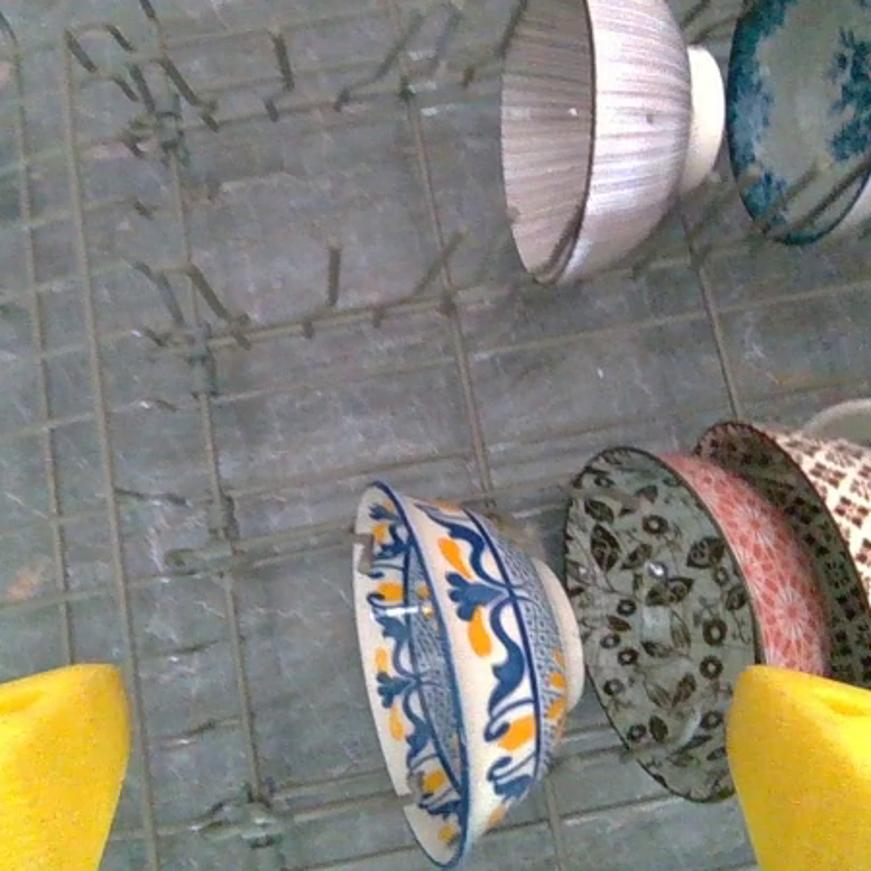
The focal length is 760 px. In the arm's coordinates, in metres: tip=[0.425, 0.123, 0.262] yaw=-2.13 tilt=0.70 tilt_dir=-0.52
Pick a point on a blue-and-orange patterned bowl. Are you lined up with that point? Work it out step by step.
Blue-and-orange patterned bowl: pixel (459, 666)
Where the gripper would land if it went straight down: (444, 650)
Gap right in the picture ≈ 0.004 m
Gap up in the picture ≈ -0.005 m
Picture right, in the arm's axes = (cos(yaw), sin(yaw)) = (cos(-2.13), sin(-2.13)) = (-0.531, -0.848)
Picture up, in the arm's axes = (-sin(yaw), cos(yaw)) = (0.848, -0.531)
Move = gap right × picture right + gap up × picture up = 0.004 × (-0.531, -0.848) + (-0.005) × (0.848, -0.531) = (-0.006, -0.001) m
New position = tip + move = (0.425, 0.123) + (-0.006, -0.001) = (0.419, 0.122) m
Length of the move = √((-0.006)² + (-0.001)²) = 0.006 m
Lined up (within 0.02 m)? 0.006 < 0.02, so yes
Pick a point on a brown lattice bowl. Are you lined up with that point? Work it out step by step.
Brown lattice bowl: pixel (866, 570)
Where the gripper would land if it went straight down: (444, 650)
Gap right in the picture ≈ 0.109 m
Gap up in the picture ≈ 0.020 m
Picture right, in the arm's axes = (cos(yaw), sin(yaw)) = (cos(-2.13), sin(-2.13)) = (-0.531, -0.848)
Picture up, in the arm's axes = (-sin(yaw), cos(yaw)) = (0.848, -0.531)
Move = gap right × picture right + gap up × picture up = 0.109 × (-0.531, -0.848) + 0.020 × (0.848, -0.531) = (-0.041, -0.103) m
New position = tip + move = (0.425, 0.123) + (-0.041, -0.103) = (0.384, 0.020) m
Length of the move = √((-0.041)² + (-0.103)²) = 0.111 m
Lined up (within 0.02 m)? 0.111 ≥ 0.02, so no
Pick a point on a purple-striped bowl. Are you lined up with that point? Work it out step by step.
Purple-striped bowl: pixel (595, 117)
Where the gripper would land if it went straight down: (444, 650)
Gap right in the picture ≈ 0.044 m
Gap up in the picture ≈ 0.148 m
Picture right, in the arm's axes = (cos(yaw), sin(yaw)) = (cos(-2.13), sin(-2.13)) = (-0.531, -0.848)
Picture up, in the arm's axes = (-sin(yaw), cos(yaw)) = (0.848, -0.531)
Move = gap right × picture right + gap up × picture up = 0.044 × (-0.531, -0.848) + 0.148 × (0.848, -0.531) = (0.102, -0.116) m
New position = tip + move = (0.425, 0.123) + (0.102, -0.116) = (0.527, 0.007) m
Length of the move = √(0.102² + (-0.116)²) = 0.154 m
Lined up (within 0.02 m)? 0.154 ≥ 0.02, so no
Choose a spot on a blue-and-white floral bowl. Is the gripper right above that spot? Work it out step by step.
Blue-and-white floral bowl: pixel (866, 95)
Where the gripper would land if it went straight down: (444, 650)
Gap right in the picture ≈ 0.169 m
Gap up in the picture ≈ 0.208 m
Picture right, in the arm's axes = (cos(yaw), sin(yaw)) = (cos(-2.13), sin(-2.13)) = (-0.531, -0.848)
Picture up, in the arm's axes = (-sin(yaw), cos(yaw)) = (0.848, -0.531)
Move = gap right × picture right + gap up × picture up = 0.169 × (-0.531, -0.848) + 0.208 × (0.848, -0.531) = (0.087, -0.254) m
New position = tip + move = (0.425, 0.123) + (0.087, -0.254) = (0.512, -0.131) m
Length of the move = √(0.087² + (-0.254)²) = 0.268 m
Lined up (within 0.02 m)? 0.268 ≥ 0.02, so no
